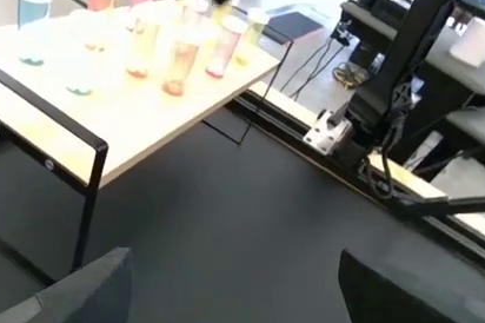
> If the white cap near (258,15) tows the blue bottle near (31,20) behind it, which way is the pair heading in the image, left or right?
Right.
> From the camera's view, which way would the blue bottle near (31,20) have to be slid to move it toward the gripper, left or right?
Right.
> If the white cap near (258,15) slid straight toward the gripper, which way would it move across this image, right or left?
Left.
